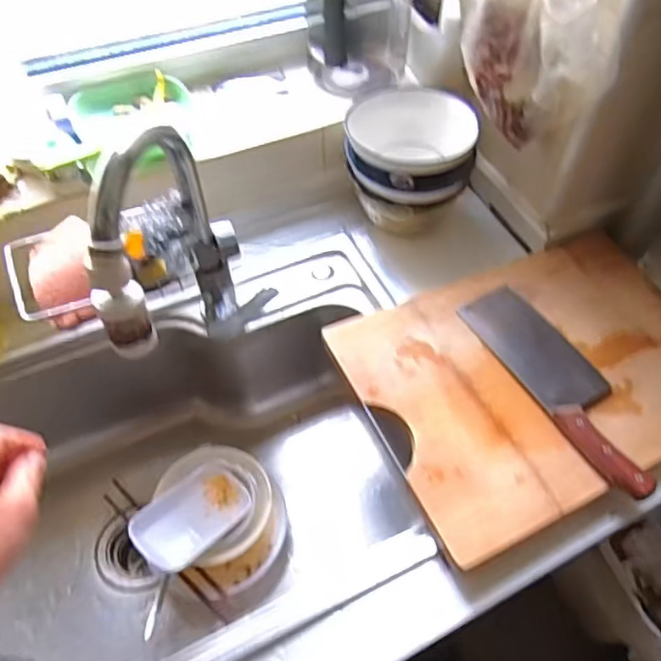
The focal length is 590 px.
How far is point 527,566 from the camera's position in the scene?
23.21 inches

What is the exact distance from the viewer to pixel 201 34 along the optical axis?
0.85 meters

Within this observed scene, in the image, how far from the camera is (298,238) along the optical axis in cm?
89.8

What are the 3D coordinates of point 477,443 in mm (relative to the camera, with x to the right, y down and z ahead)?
(161, 123, 625)

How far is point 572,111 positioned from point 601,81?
4.4 cm

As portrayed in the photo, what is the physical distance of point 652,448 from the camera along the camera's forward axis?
632 millimetres

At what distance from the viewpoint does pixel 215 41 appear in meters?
0.86

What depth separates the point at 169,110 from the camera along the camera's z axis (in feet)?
2.68

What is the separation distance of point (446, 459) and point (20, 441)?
0.39 meters

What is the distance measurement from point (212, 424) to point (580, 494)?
533 millimetres

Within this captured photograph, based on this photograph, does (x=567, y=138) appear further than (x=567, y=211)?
No

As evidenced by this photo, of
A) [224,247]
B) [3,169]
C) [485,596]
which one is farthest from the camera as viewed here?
[3,169]

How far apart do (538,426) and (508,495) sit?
0.310 feet

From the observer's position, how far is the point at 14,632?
2.398 ft

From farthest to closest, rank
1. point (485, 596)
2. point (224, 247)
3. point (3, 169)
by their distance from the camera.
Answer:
point (3, 169), point (224, 247), point (485, 596)

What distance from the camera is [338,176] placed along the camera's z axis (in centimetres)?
86.9

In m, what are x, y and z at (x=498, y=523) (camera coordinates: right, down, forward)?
(0.172, 0.197, 0.577)

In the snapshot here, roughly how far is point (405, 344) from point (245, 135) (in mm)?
356

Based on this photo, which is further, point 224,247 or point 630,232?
point 630,232

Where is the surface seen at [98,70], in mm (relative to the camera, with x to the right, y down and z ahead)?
(-293, -330, 806)

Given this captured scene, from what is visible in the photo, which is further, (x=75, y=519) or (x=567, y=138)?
(x=75, y=519)

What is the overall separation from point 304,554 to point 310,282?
401 mm

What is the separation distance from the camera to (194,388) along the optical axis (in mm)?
874
